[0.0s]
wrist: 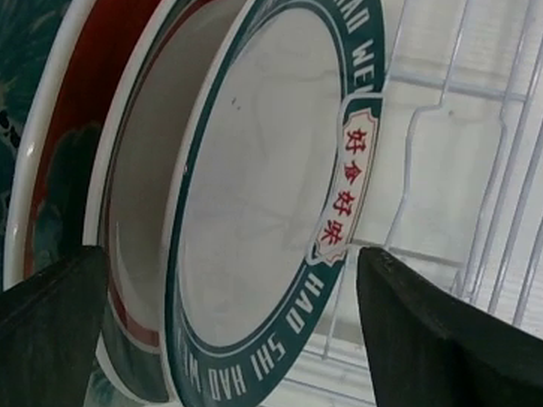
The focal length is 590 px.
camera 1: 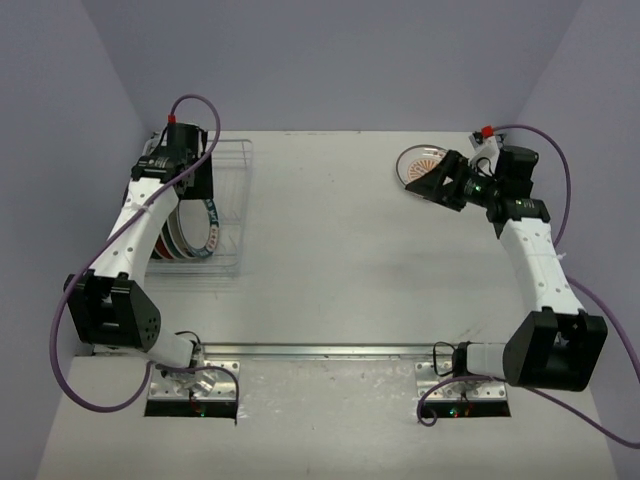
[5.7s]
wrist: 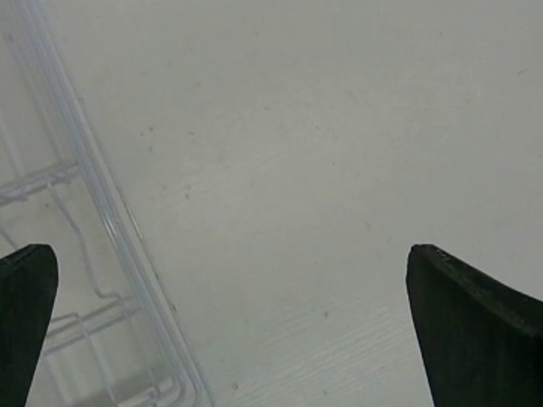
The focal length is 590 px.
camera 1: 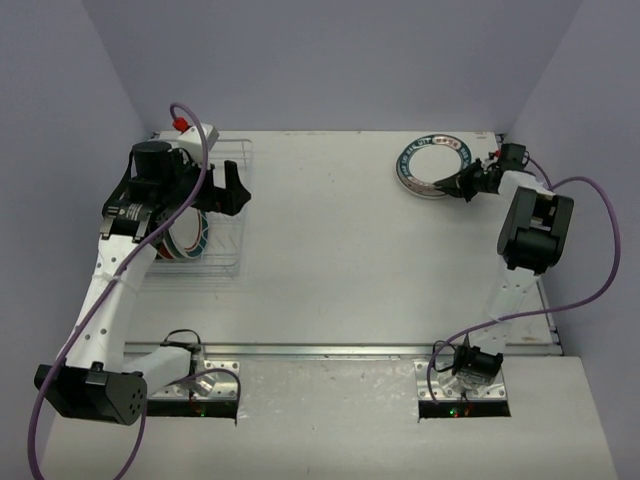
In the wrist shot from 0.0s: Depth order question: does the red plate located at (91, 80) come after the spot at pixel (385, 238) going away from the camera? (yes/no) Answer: no
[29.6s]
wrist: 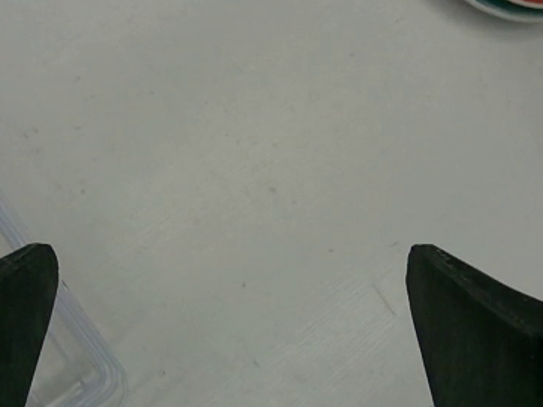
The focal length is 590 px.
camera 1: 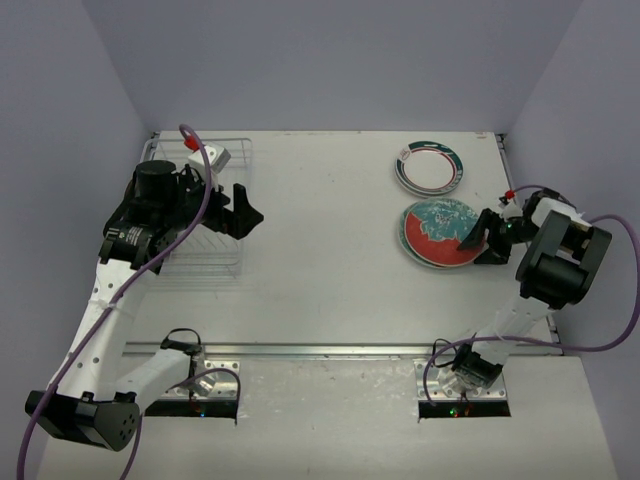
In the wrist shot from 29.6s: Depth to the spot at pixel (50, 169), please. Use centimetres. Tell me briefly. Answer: Estimated at 42 centimetres.
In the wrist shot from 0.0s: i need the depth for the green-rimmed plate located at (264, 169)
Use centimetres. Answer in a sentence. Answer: It's roughly 25 centimetres from the lens.
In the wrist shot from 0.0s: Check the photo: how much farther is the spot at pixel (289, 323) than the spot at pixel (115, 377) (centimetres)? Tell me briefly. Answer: Something like 10 centimetres.
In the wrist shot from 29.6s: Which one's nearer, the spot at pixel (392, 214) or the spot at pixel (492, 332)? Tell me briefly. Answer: Going with the spot at pixel (492, 332).
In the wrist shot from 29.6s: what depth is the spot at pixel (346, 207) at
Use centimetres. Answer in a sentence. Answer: That's 47 centimetres.
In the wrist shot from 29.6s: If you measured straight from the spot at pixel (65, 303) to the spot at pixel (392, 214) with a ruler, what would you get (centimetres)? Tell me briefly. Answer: Roughly 26 centimetres in a straight line.
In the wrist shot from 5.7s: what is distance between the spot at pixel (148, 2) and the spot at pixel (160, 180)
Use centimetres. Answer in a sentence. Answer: They're about 14 centimetres apart.
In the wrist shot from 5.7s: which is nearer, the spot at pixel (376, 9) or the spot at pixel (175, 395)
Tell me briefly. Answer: The spot at pixel (175, 395), it seems.
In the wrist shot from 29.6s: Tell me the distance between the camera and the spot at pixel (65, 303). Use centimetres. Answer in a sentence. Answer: The camera is 41 centimetres from the spot at pixel (65, 303).
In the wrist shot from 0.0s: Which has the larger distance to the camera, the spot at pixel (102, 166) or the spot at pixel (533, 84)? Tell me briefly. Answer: Probably the spot at pixel (533, 84).
